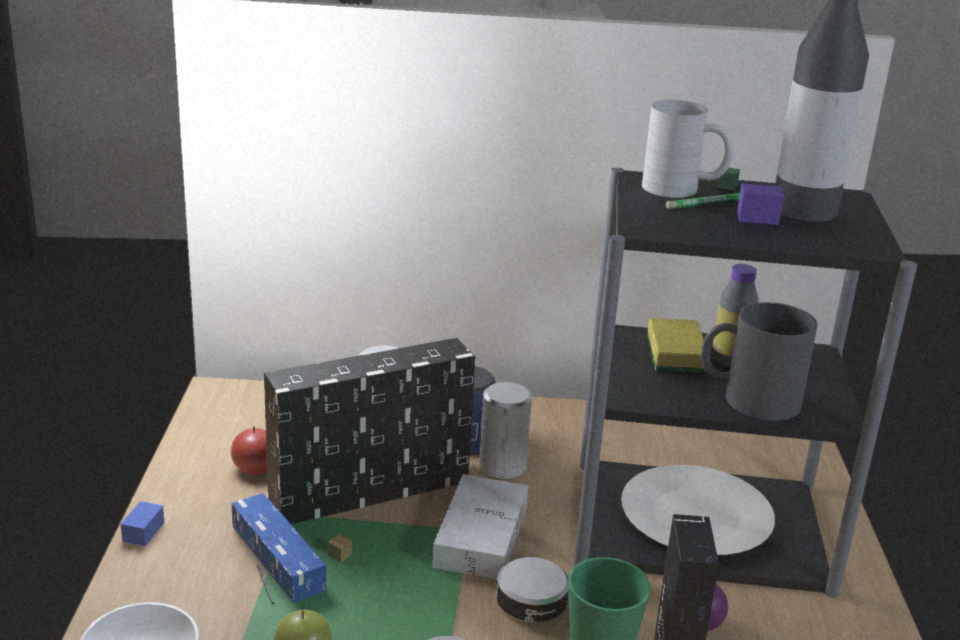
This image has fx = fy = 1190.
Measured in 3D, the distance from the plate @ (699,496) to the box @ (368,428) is 1.5 feet.
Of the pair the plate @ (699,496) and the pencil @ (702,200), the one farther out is the plate.
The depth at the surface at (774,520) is 5.1 feet.
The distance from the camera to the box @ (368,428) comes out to 5.0 feet.
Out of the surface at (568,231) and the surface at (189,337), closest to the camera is the surface at (568,231).
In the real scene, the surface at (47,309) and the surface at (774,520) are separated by 10.2 feet, point to point.
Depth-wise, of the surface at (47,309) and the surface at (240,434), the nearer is the surface at (240,434).
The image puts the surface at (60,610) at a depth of 8.9 feet.
